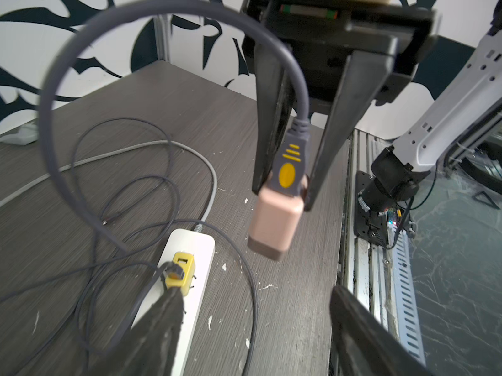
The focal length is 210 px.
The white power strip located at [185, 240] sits 26.6 cm from the gripper's fingertips.
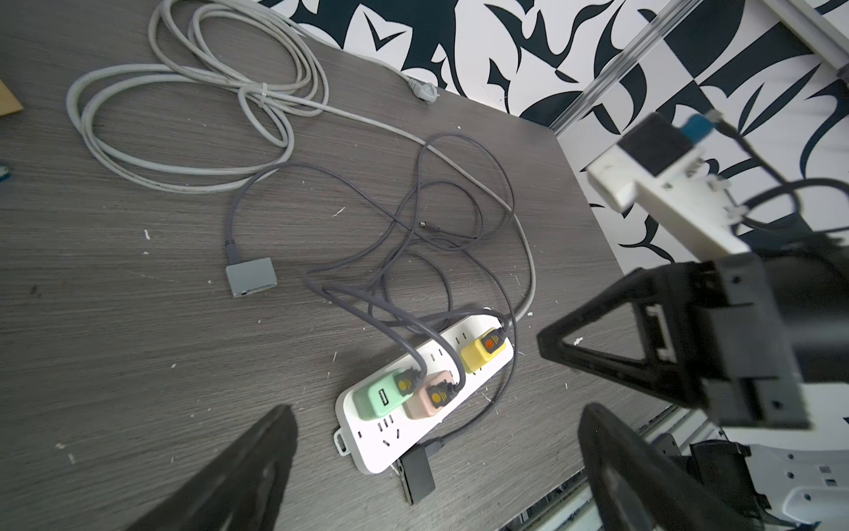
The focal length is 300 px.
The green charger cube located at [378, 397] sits 17.2 cm from the gripper's fingertips.
